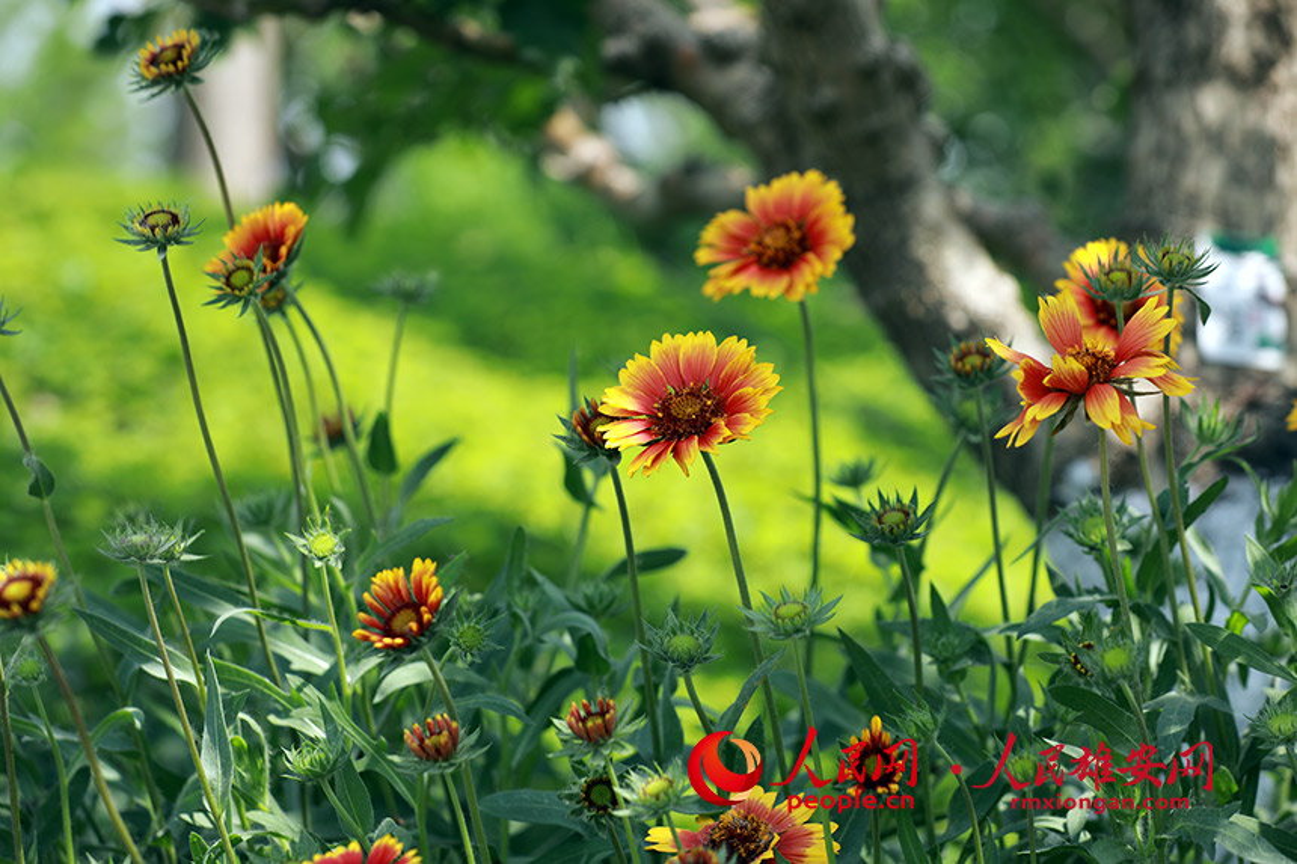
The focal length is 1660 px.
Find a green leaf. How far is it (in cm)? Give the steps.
Position in the image: (216, 745)
Edge pixels: (208, 655), (223, 818)
Apparent size = √((223 - 208)² + (818 - 655)²) = 164 px
Real size ≈ 6.8 cm
Depth = focal length × real size / apparent size = 1660 × 6.8 / 164 = 68.8 cm
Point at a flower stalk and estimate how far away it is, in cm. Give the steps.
Position in the image: (748, 605)
Edge pixels: (709, 454), (784, 774)
Apparent size = √((784 - 709)² + (774 - 454)²) = 329 px
Real size ≈ 14.0 cm
Depth = focal length × real size / apparent size = 1660 × 14.0 / 329 = 70.6 cm
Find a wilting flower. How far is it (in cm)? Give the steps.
Position in the image: (1091, 370)
Edge pixels: (1018, 389), (1160, 352)
Apparent size = √((1160 - 1018)² + (389 - 352)²) = 147 px
Real size ≈ 5.7 cm
Depth = focal length × real size / apparent size = 1660 × 5.7 / 147 = 64.4 cm
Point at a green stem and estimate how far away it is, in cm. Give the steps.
Position in the image: (219, 472)
Edge pixels: (159, 255), (279, 686)
Apparent size = √((279 - 159)² + (686 - 255)²) = 447 px
Real size ≈ 20.3 cm
Depth = focal length × real size / apparent size = 1660 × 20.3 / 447 = 75.4 cm
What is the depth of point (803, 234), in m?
0.867
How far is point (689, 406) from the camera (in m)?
0.694
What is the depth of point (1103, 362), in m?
0.651
